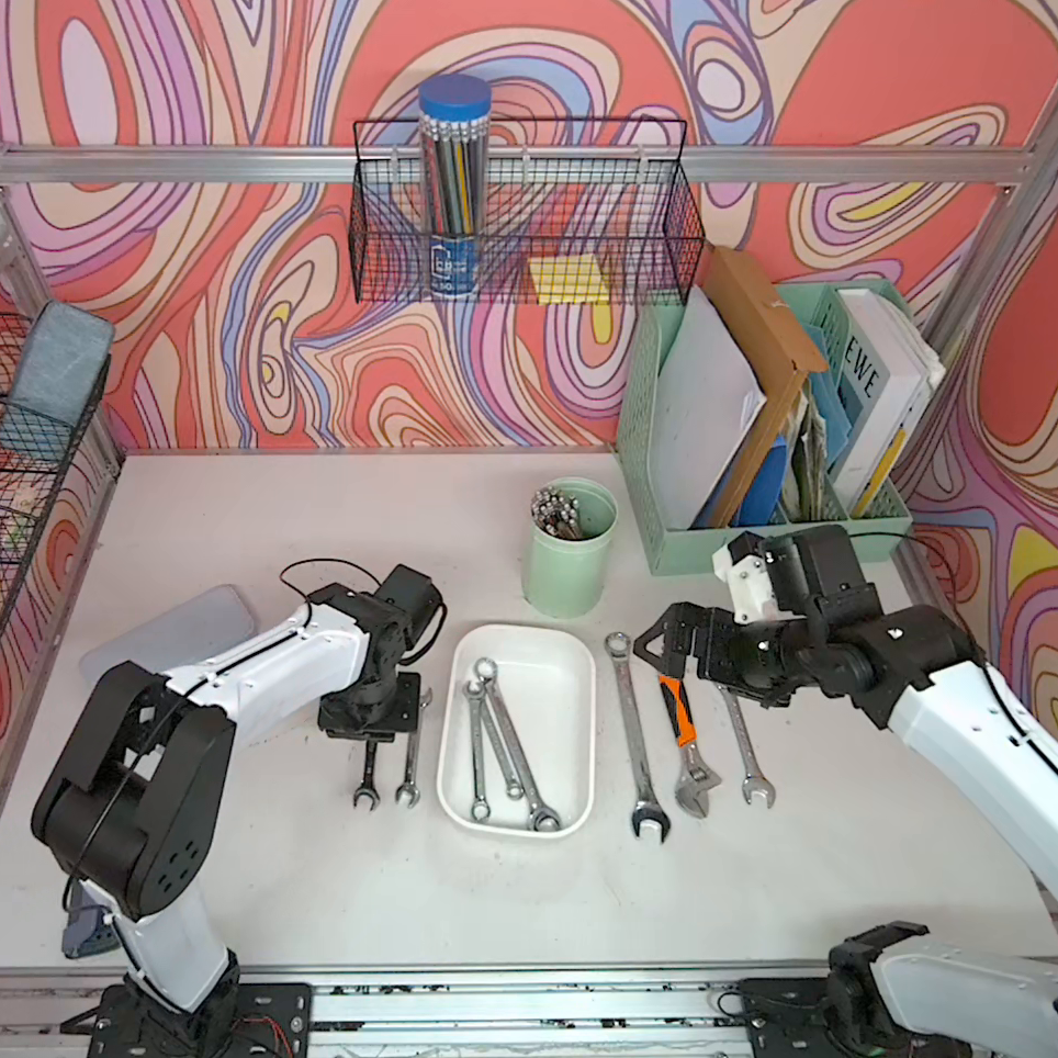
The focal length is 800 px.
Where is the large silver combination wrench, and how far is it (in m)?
(648, 812), 0.875 m
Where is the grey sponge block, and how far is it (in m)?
(65, 356), 0.823 m
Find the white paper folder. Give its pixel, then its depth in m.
(710, 374), 0.974 m
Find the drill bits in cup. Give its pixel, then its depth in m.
(560, 515), 0.921 m
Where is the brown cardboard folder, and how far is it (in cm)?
(778, 355), 85.9 cm
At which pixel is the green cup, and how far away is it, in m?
(565, 574), 0.984 m
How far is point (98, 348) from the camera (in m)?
0.830
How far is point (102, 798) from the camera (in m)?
0.487
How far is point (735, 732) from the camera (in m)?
0.940
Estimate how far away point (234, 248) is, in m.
1.013
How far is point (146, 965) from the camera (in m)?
0.578
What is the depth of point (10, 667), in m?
1.002
